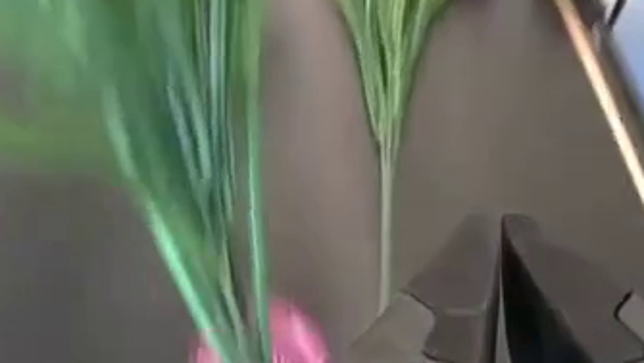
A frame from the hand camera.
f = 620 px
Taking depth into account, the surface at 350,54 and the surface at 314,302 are 0.141 metres apart.
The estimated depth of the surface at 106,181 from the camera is 0.311 metres.
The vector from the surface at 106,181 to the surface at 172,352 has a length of 0.088 metres.
